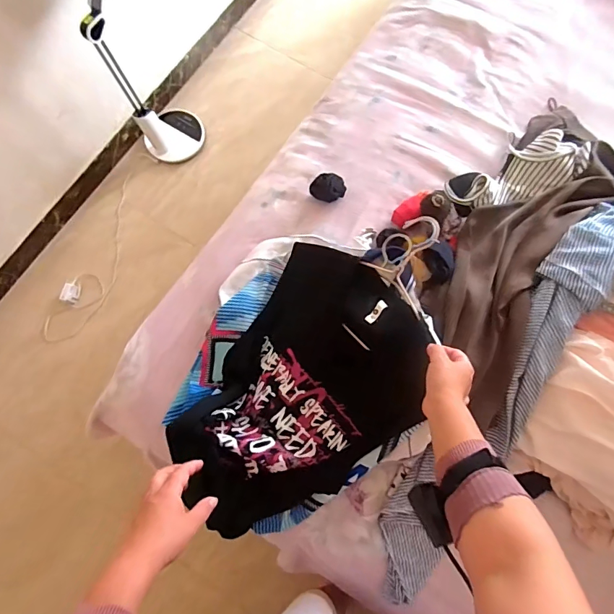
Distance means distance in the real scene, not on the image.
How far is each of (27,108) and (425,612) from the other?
1516mm

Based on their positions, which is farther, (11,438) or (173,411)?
(11,438)

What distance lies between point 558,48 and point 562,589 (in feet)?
3.584

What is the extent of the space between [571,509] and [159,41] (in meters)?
1.644

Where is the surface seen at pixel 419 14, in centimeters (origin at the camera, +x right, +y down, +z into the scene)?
(27.2, -68.0, 99.5)

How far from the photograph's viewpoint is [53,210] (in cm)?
142.6

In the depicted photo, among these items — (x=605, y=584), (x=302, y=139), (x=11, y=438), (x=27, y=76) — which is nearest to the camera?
(x=605, y=584)

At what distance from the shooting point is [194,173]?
1.505 metres

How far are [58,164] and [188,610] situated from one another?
4.264 feet

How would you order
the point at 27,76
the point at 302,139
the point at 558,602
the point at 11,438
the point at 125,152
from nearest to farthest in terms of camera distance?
the point at 558,602 < the point at 302,139 < the point at 27,76 < the point at 11,438 < the point at 125,152

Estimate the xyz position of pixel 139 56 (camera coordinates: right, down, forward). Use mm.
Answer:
(-475, -732, 1359)

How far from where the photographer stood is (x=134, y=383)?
2.934 feet

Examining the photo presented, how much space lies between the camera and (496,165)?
87.2 cm

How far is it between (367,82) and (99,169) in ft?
3.024

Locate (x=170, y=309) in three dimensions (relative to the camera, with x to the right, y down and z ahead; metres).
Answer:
(-0.277, 0.010, 0.931)

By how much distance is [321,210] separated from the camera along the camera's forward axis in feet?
3.019

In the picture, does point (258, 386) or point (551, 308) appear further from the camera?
point (258, 386)

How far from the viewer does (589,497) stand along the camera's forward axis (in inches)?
25.67

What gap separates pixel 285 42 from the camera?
62.55 inches

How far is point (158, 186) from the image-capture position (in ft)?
4.904

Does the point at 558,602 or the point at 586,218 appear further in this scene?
the point at 586,218

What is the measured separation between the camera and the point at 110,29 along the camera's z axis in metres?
1.236

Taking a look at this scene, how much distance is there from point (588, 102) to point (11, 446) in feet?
5.807
